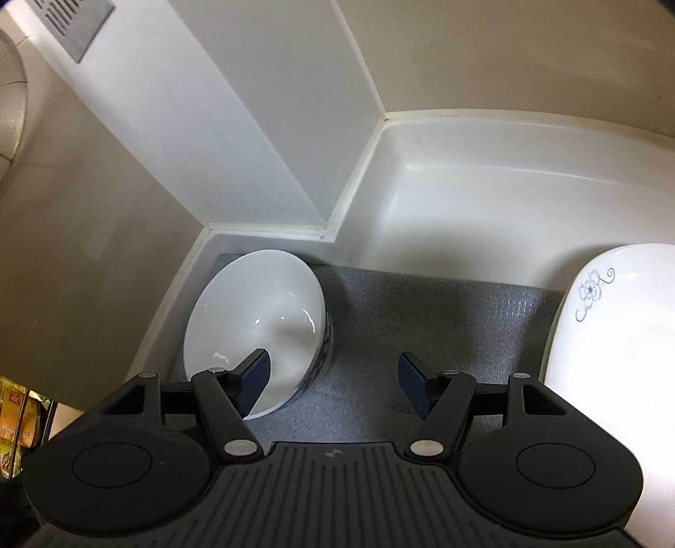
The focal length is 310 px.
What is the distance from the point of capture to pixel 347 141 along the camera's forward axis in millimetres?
230

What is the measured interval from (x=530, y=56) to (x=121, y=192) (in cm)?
34.7

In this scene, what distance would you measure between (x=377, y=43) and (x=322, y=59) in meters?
0.07

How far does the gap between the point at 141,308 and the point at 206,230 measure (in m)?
0.10

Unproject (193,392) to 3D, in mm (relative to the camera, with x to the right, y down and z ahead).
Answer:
(-41, 32, 82)

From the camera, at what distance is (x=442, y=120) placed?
24.6 centimetres

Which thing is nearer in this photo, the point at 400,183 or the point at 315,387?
the point at 315,387

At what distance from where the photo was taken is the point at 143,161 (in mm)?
219

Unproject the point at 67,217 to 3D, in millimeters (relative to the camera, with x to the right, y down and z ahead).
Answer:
(-205, -50, 174)

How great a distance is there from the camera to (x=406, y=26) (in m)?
0.18

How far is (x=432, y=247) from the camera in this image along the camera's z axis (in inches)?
9.69

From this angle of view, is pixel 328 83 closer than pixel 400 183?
Yes

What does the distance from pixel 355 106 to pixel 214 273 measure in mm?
202

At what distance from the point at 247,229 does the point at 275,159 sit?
0.333 feet

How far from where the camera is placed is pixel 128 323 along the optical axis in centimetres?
23.8

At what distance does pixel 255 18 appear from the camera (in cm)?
12.9

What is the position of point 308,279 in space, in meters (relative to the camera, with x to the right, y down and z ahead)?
(-0.016, -0.002, 0.200)

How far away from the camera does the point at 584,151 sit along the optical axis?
194 mm

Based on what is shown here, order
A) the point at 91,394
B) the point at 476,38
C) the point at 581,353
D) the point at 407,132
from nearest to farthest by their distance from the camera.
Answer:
1. the point at 581,353
2. the point at 476,38
3. the point at 91,394
4. the point at 407,132

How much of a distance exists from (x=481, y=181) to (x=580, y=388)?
0.20 metres

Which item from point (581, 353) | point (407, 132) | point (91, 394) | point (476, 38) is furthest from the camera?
point (407, 132)

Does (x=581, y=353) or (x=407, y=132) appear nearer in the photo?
(x=581, y=353)

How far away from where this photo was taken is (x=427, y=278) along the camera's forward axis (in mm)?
223
